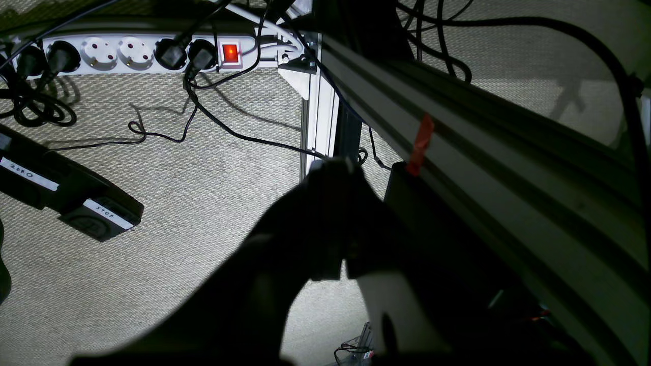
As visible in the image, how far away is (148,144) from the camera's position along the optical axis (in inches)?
19.78

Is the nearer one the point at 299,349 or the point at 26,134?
the point at 26,134

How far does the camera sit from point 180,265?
2.281 ft

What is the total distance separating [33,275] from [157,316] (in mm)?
306

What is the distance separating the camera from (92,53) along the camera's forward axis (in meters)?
0.359

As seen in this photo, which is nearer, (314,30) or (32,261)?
(314,30)

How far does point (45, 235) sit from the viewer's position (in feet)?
1.794

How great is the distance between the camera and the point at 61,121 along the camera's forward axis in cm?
43.4

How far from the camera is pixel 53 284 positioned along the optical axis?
24.58 inches

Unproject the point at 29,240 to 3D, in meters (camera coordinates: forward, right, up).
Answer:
(0.544, -0.607, -0.110)

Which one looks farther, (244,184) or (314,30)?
(244,184)

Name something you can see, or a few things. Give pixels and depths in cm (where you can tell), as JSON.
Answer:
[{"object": "woven carpet", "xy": [203, 203], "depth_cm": 60.7}, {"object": "white power strip", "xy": [137, 53], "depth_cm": 37.2}, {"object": "metal frame rail", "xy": [483, 153]}, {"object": "lit red switch", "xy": [231, 53], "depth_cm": 40.6}]

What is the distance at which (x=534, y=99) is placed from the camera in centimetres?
75.4

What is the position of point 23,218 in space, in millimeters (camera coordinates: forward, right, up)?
(514, -586, -63)

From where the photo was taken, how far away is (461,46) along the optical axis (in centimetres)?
61.3

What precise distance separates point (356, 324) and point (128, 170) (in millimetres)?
1024

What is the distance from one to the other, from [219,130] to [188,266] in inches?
15.36

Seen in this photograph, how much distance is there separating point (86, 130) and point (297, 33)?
1.277ft
